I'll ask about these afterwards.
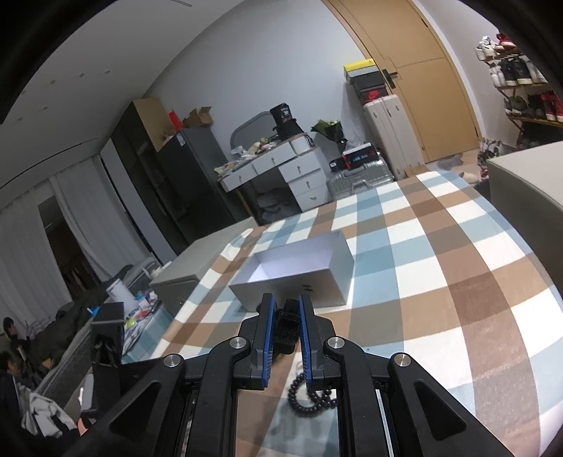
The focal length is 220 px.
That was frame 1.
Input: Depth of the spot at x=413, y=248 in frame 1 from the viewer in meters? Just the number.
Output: 0.30
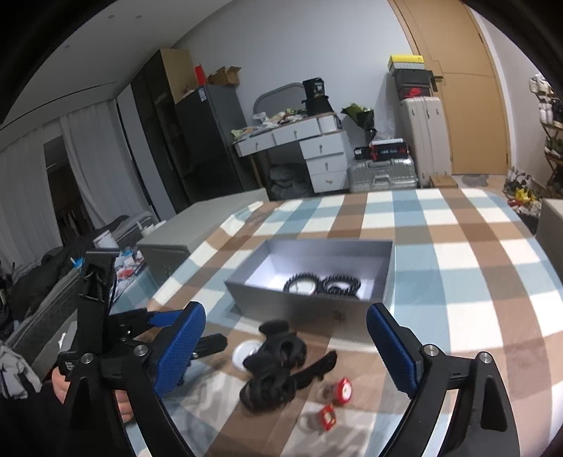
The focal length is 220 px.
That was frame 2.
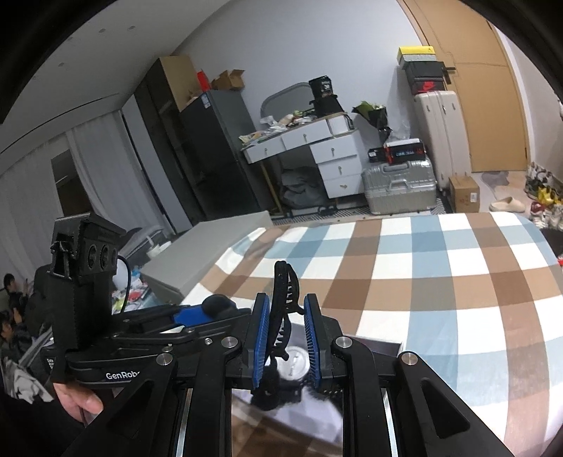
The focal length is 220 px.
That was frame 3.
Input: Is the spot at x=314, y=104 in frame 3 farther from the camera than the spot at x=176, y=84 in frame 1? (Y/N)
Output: N
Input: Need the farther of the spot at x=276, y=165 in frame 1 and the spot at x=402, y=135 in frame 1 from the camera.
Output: spot at x=276, y=165 in frame 1
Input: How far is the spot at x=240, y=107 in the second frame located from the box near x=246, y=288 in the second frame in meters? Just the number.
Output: 2.43
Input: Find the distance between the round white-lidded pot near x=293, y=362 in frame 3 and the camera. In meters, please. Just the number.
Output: 0.22
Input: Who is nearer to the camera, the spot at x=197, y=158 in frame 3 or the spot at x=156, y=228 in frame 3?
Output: spot at x=156, y=228 in frame 3
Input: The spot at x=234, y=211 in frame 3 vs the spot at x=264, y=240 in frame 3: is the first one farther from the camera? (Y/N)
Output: Y
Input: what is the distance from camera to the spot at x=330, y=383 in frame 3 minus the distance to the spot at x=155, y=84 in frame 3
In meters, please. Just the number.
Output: -1.65
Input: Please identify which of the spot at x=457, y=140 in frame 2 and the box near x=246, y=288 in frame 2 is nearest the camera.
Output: box near x=246, y=288 in frame 2
